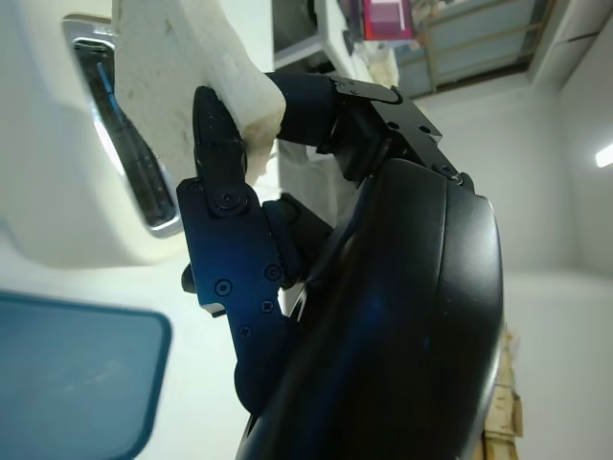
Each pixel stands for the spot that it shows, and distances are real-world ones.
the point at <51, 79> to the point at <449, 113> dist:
206.4 inches.
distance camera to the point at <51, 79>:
6.4 inches.
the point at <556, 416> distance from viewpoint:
101.6 inches.
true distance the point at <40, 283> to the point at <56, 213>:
4.9 inches.
